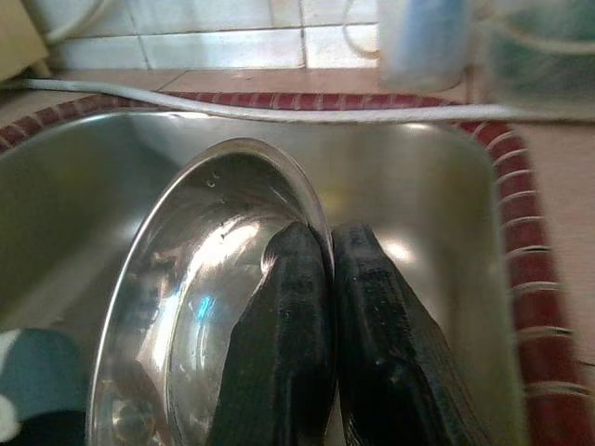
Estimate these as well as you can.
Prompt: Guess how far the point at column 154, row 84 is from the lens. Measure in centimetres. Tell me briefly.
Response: Depth: 37.1 cm.

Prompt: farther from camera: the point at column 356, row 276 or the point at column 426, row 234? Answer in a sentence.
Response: That's the point at column 426, row 234.

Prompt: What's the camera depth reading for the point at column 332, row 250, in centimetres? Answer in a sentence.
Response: It's 8.9 cm away.

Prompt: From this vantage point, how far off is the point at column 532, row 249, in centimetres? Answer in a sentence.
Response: I'd estimate 15.0 cm.

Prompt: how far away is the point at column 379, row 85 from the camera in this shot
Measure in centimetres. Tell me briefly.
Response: About 29.6 cm from the camera.

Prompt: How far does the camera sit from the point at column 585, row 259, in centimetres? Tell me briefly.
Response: Approximately 13.9 cm.

